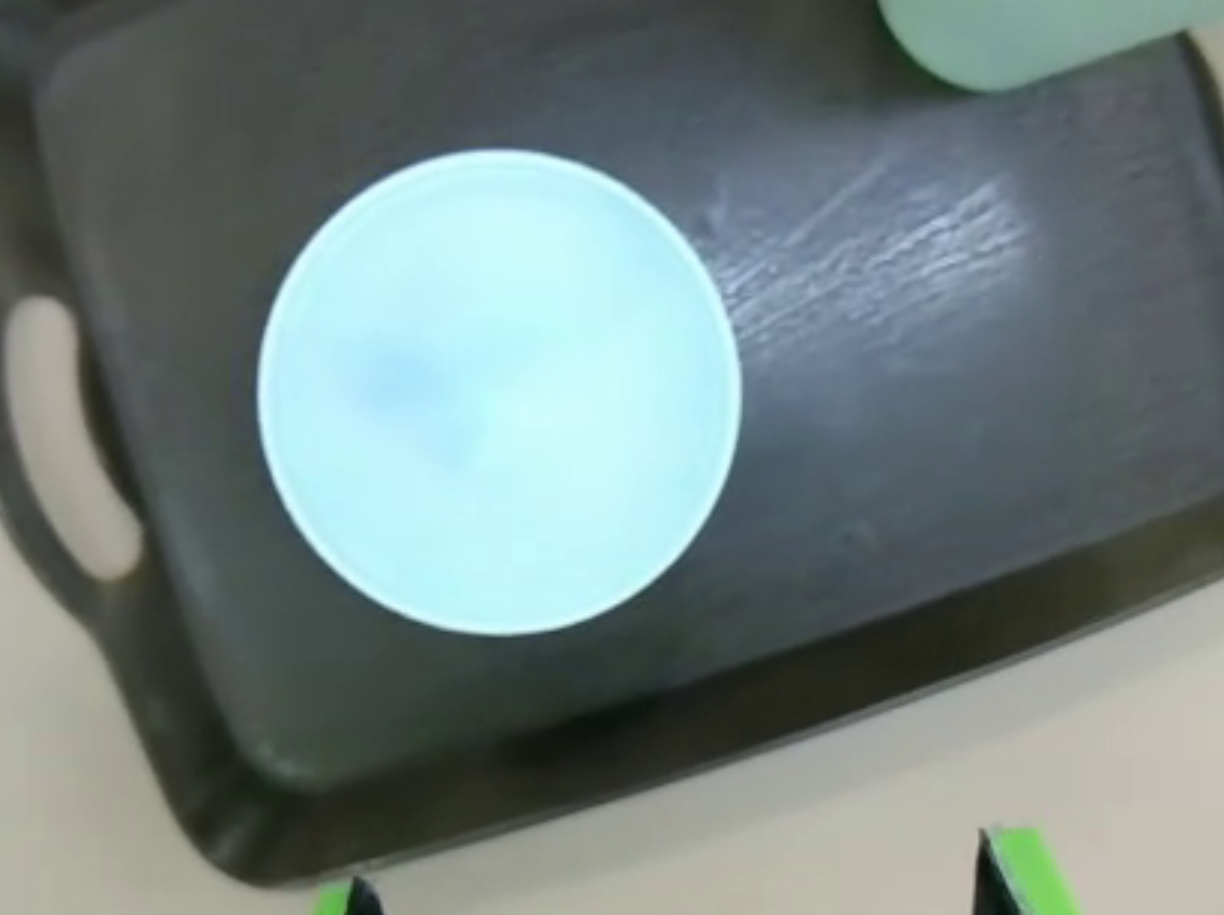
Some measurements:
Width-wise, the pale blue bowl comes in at 0.116 m.
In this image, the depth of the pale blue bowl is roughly 0.256 m.
